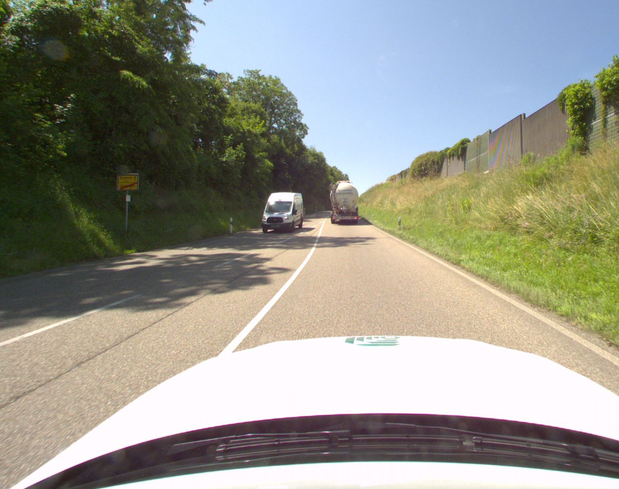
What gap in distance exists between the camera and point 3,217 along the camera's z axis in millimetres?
11788

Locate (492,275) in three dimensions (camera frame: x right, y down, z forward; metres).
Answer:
(3.79, 0.65, 6.56)

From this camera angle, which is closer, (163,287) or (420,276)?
(420,276)

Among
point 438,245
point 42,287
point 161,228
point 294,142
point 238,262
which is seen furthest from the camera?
point 294,142

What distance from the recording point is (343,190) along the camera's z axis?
28942 mm

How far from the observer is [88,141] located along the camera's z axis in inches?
666

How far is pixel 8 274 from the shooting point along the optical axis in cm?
1044

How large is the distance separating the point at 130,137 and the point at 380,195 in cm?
3078

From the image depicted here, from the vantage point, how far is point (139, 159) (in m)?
19.4

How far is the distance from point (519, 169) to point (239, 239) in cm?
1495

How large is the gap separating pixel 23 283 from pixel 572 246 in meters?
13.0

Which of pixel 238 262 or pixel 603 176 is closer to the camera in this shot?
pixel 603 176

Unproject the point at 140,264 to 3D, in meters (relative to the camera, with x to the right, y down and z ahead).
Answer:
(-5.21, 0.54, 12.04)

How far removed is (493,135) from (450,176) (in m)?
6.21

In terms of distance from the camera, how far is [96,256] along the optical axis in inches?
519

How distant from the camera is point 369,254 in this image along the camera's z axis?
11.2 metres

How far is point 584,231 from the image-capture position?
6.78 m

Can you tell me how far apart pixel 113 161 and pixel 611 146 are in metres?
21.0

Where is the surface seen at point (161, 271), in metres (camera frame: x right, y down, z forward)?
(-3.87, 0.67, 10.17)

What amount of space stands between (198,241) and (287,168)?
120ft

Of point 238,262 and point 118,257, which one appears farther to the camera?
point 118,257

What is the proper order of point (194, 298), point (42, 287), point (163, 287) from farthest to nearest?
point (42, 287)
point (163, 287)
point (194, 298)

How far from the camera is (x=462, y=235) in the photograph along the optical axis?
13443 millimetres
